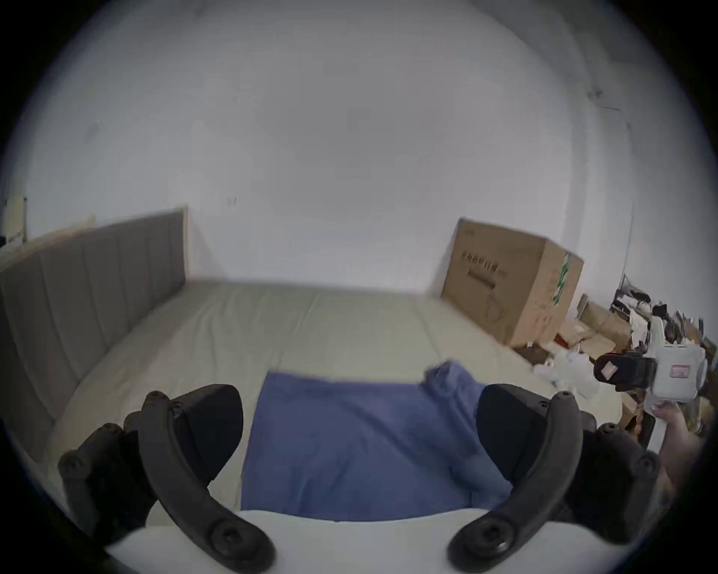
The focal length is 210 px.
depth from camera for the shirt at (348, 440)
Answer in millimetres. 349 mm.
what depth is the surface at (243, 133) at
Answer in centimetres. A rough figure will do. 75 cm.
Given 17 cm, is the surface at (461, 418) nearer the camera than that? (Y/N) N.
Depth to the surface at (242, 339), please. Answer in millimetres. 590 mm.
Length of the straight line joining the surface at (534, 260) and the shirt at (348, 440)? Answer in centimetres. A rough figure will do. 90 cm.
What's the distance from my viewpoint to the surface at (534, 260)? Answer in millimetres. 672 mm.
